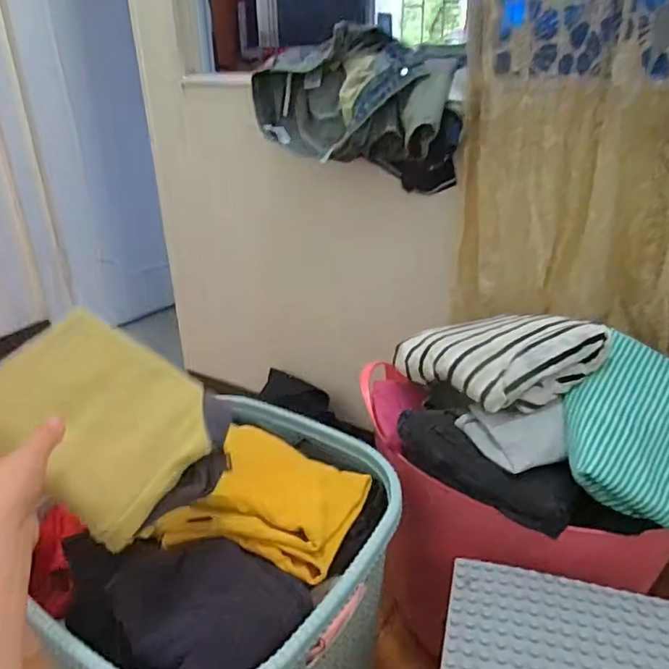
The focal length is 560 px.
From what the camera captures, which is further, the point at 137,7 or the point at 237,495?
the point at 137,7

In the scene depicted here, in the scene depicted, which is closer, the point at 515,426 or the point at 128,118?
the point at 515,426

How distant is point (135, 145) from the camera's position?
170.8 cm

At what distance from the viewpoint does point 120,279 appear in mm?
1805

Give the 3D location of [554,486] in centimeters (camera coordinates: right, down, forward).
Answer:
(25.0, 17.3, 63.8)

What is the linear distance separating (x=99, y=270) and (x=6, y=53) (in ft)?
2.050

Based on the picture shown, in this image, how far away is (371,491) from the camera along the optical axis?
0.719 m

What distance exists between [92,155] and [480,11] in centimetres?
129.5

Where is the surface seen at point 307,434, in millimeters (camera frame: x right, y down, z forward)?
(-38, 140, 790)

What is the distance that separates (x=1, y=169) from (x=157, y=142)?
64.9 centimetres

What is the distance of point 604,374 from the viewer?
2.244 ft

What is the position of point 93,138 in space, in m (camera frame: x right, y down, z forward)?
(-0.714, -0.579, 1.656)

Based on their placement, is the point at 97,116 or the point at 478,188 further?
the point at 97,116

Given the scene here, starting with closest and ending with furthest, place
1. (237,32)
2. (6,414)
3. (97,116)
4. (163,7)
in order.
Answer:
(6,414) < (163,7) < (97,116) < (237,32)

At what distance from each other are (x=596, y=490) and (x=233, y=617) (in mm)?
407

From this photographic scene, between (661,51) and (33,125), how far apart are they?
1534mm

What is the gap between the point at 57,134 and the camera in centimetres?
160.4

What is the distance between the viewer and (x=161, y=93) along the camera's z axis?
1155 millimetres

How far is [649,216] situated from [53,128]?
153.9cm

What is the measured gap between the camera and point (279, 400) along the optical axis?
1275 millimetres

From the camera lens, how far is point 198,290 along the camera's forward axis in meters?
1.357

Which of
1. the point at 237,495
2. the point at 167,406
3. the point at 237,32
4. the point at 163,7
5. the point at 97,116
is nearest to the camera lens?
the point at 167,406

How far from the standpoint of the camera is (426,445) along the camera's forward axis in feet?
2.340
